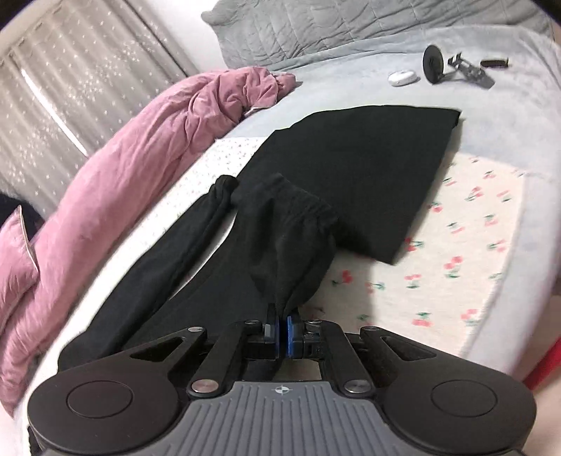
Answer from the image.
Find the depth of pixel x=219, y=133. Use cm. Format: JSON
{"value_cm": 68.7}
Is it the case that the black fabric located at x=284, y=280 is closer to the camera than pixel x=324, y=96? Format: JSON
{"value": true}
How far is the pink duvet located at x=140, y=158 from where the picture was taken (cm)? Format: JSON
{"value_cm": 57.8}
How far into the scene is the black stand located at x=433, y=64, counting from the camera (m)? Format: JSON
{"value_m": 0.305}
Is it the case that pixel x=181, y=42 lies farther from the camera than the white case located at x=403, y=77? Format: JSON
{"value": true}
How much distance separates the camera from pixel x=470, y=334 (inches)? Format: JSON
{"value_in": 4.6}
